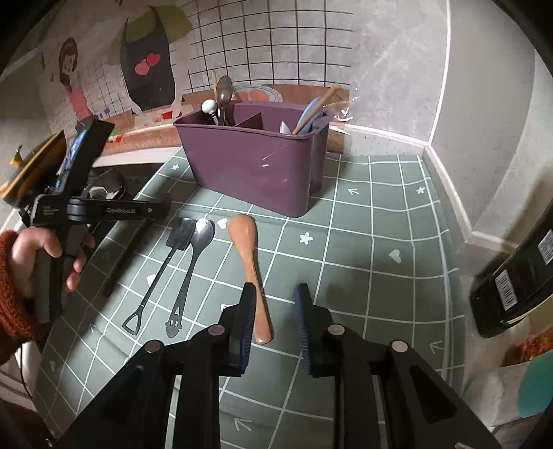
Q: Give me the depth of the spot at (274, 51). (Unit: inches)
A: The spot at (274, 51) has a depth from the camera of 9.2 inches.
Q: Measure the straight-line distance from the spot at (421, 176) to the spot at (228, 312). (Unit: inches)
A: The 3D distance between the spot at (421, 176) and the spot at (228, 312) comes to 11.8 inches.
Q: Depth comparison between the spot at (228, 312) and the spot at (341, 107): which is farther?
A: For the spot at (228, 312) versus the spot at (341, 107), the deeper object is the spot at (341, 107).
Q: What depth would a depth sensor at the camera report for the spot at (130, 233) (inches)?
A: The spot at (130, 233) has a depth from the camera of 9.8 inches.
